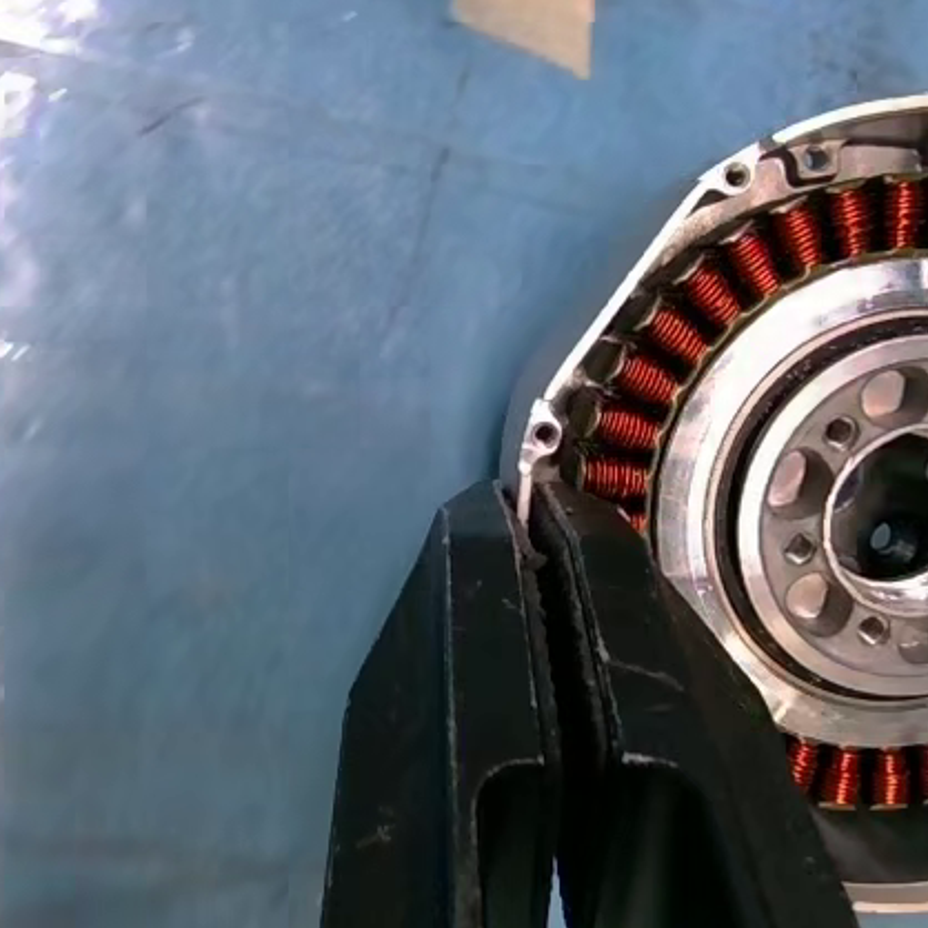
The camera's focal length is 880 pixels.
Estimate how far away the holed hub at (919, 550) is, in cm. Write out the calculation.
Real span ≈ 4.6 cm
Edge pixels: (919, 336), (919, 696)
Span in pixels = 696 − 336 = 360 px
Distance from the camera = focal length × real span ÷ span in pixels = 880 × 4.6 ÷ 360 = 11.2 cm
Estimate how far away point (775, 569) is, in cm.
10.8
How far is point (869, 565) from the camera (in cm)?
11.5
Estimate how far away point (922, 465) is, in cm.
11.5
